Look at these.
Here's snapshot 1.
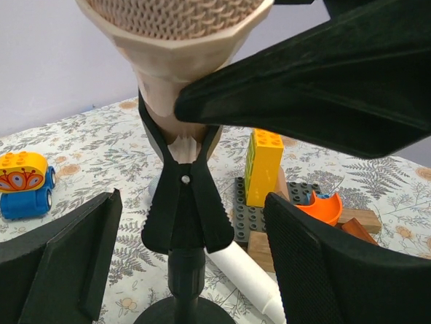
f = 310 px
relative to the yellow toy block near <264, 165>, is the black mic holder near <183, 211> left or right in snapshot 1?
left
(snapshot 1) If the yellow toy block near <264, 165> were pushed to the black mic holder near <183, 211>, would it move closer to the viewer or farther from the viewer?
closer
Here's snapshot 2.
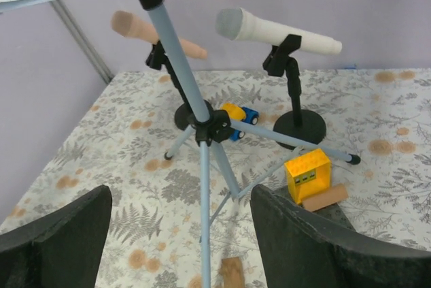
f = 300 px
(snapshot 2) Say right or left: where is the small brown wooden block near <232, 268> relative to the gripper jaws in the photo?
right
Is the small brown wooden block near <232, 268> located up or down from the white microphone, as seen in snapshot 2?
down
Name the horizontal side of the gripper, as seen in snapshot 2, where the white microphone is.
right
